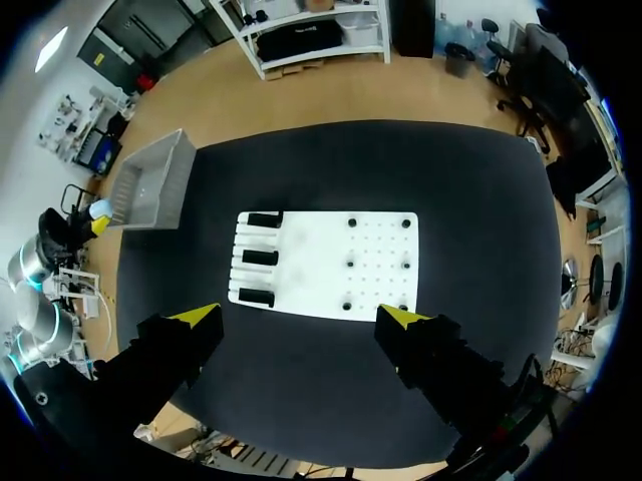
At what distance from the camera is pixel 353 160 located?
33.8 cm

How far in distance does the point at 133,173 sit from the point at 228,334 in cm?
59.1

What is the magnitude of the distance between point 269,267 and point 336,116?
1.255 m

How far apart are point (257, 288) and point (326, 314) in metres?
0.118

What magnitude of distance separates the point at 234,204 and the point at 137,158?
1.364 ft

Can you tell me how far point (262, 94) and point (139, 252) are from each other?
63.49 inches

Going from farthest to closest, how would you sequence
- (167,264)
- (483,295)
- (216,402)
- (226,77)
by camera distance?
(226,77) > (167,264) > (216,402) > (483,295)

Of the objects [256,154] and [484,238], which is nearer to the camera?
[484,238]

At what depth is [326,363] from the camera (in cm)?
27.9

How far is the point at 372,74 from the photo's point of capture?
4.104 feet

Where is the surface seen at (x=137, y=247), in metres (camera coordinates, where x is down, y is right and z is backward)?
(0.037, -0.473, -0.454)

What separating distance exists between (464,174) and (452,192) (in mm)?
48

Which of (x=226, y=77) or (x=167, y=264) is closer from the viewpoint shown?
(x=167, y=264)

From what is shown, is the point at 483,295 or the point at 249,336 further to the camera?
the point at 249,336

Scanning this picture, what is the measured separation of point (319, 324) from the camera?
0.296 m

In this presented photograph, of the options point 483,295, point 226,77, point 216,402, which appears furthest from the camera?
point 226,77

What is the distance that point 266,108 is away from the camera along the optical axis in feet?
4.684

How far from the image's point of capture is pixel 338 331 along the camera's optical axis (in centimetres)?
28.6

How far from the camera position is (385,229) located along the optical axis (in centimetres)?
29.6

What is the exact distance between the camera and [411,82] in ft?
3.763

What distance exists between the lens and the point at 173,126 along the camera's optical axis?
1776mm

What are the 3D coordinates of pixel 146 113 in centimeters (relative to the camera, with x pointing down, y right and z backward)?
(-190.1, -253.2, -221.8)

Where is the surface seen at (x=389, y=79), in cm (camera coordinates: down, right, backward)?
(-116.7, 62.0, -120.1)
